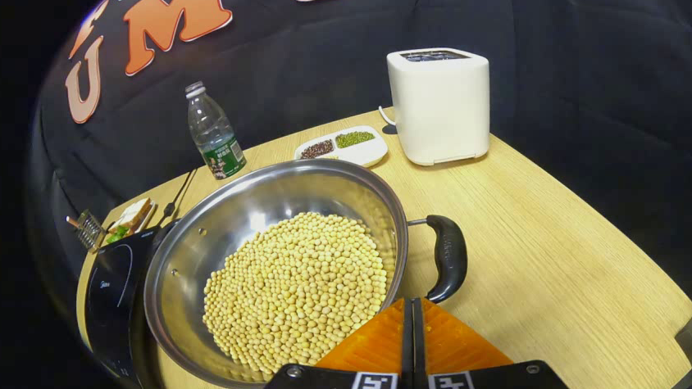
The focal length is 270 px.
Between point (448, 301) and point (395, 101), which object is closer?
point (448, 301)

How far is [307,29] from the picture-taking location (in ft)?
1.641

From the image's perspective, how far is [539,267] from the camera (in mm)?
169

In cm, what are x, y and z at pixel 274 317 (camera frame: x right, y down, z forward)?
(-6.5, 11.3, 19.1)

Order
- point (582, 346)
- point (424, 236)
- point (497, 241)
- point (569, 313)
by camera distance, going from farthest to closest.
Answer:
point (424, 236)
point (497, 241)
point (569, 313)
point (582, 346)

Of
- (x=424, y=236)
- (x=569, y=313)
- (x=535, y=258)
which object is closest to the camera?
(x=569, y=313)

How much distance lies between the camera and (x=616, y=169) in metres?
0.385

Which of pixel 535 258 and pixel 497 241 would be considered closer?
pixel 535 258

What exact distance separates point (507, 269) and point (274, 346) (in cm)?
20.2

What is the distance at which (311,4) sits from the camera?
457mm

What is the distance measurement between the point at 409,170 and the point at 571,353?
11.83 inches

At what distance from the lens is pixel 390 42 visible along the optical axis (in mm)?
537

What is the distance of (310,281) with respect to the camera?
0.702ft

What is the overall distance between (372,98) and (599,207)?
716 mm

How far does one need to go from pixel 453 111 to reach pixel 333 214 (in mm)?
188

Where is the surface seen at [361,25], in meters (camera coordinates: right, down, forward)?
(0.010, -0.451, 0.507)

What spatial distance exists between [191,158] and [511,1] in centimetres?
102.6

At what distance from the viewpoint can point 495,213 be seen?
0.236 meters

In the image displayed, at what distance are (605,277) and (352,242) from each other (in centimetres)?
23.4

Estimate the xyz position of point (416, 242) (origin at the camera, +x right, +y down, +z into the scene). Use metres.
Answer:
(0.065, 0.053, 0.239)

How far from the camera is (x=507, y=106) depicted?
0.660m

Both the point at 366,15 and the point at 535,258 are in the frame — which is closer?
the point at 535,258

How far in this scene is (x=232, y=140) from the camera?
0.343m
